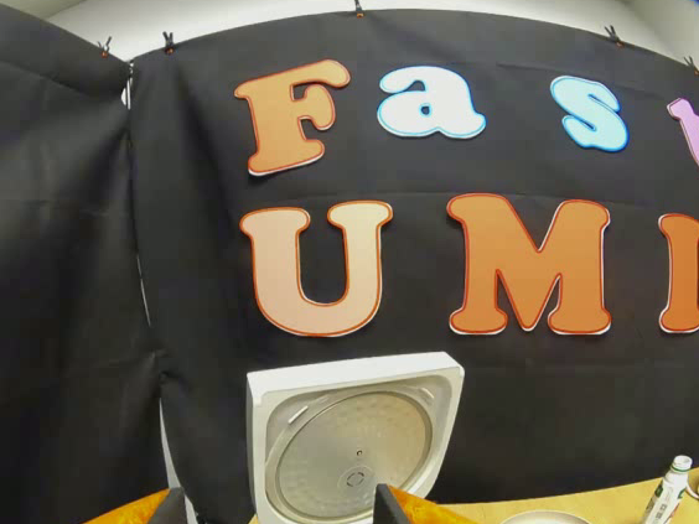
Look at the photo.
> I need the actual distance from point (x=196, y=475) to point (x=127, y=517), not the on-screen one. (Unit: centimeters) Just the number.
96.1
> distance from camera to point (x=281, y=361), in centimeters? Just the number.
83.2
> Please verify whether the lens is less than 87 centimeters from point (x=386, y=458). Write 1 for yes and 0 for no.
1
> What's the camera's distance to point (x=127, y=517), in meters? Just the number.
0.091
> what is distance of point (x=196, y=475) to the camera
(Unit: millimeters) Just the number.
831
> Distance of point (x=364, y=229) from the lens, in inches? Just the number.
31.5
